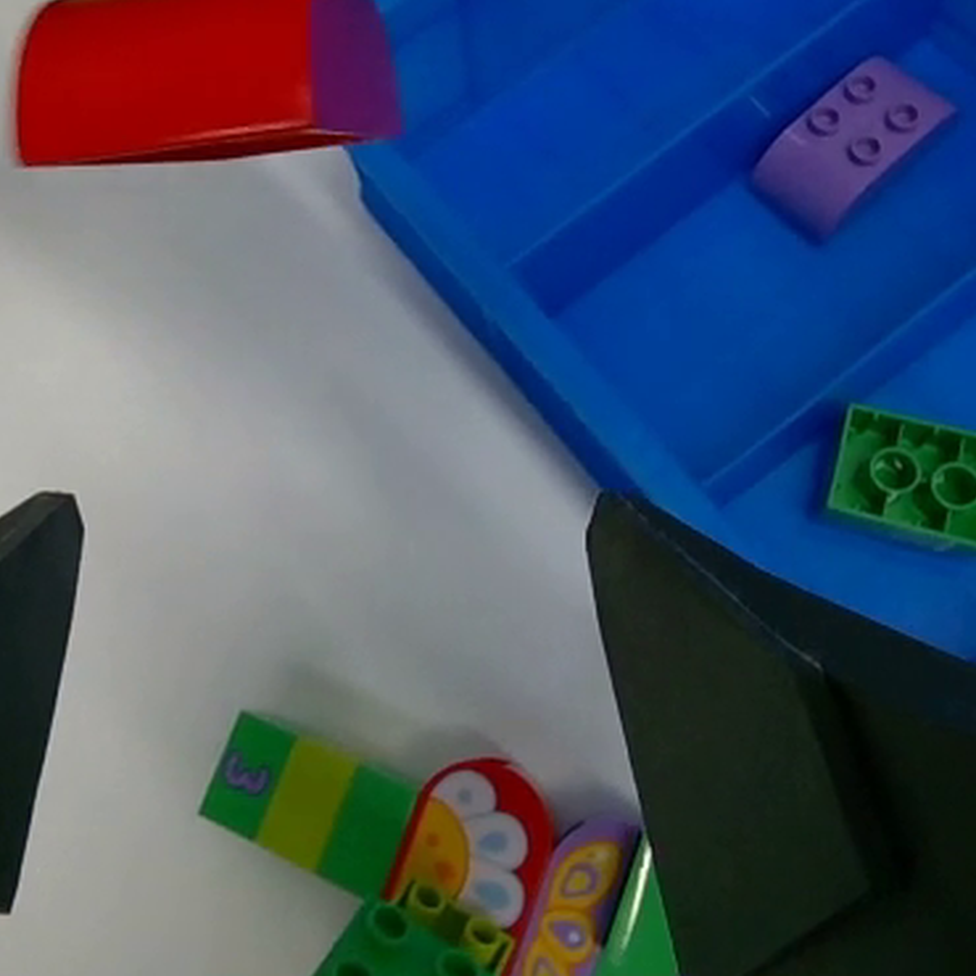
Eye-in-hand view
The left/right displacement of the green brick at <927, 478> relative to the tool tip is 16.6 cm right.
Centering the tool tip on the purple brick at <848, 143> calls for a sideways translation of 16.0 cm right.
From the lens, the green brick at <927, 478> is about 29.0 cm away.
